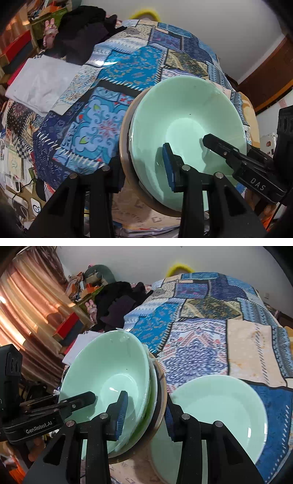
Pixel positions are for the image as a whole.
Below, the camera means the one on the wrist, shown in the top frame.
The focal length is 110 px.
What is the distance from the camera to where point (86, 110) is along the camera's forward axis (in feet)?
0.679

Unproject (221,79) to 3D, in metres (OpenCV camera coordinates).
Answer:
(0.403, -0.209, 0.485)

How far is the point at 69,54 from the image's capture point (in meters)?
0.339

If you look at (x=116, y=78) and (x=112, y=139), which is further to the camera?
(x=116, y=78)

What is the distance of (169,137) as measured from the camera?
136 mm

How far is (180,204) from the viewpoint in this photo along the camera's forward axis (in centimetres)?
7.5

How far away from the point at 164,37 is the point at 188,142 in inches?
25.59

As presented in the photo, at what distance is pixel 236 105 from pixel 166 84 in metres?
0.475

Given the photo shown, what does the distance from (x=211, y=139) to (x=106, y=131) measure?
175 millimetres

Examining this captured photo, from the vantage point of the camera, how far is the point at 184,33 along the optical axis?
1.879 ft

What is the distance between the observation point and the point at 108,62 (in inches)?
15.53

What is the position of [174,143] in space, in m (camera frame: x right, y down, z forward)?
(0.035, 0.031, 0.136)

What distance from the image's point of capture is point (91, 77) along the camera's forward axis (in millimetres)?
342

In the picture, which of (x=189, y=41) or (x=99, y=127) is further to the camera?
(x=189, y=41)

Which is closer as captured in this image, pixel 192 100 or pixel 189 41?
pixel 192 100

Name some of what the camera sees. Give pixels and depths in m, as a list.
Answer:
- patchwork quilt (113,77): 0.275 m
- tan outer dish (124,139): 0.094 m

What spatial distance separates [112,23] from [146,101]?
0.712 meters

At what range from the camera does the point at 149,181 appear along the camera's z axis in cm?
8.5
